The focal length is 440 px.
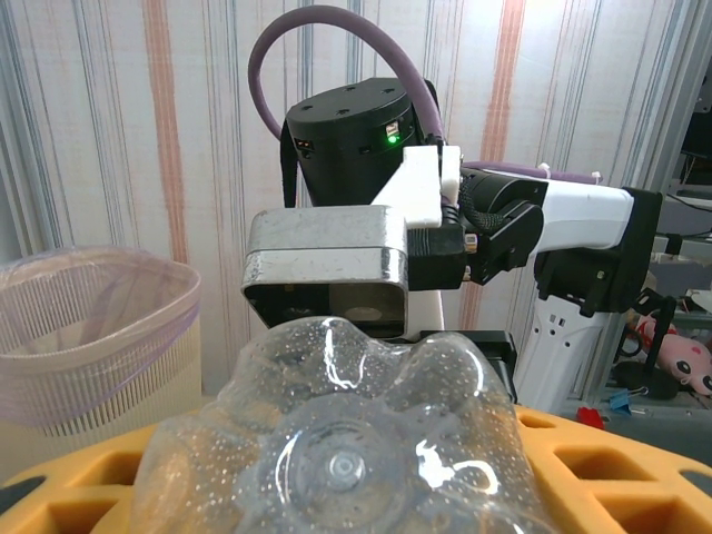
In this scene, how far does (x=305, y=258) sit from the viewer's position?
0.108 meters

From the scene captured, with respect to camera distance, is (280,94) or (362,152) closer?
(362,152)

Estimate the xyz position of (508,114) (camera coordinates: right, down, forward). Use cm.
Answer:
(24.5, -23.4, 67.1)

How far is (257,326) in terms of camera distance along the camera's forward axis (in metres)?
0.818

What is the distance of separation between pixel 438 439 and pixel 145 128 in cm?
76.1

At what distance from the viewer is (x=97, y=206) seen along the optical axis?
2.449 feet

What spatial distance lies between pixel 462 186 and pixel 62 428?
44.5cm

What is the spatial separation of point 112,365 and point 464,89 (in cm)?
59.9

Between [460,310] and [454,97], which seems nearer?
[454,97]

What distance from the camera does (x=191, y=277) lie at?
0.561 m

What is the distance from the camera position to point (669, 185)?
686mm

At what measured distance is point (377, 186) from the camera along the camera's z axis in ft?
0.627

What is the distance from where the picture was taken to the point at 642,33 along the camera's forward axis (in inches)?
24.68

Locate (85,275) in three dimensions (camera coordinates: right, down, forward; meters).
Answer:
(-0.387, 0.016, 0.624)

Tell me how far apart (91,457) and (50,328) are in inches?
25.91

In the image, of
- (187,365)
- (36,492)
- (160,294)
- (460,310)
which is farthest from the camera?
(460,310)

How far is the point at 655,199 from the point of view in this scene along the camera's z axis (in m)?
0.386
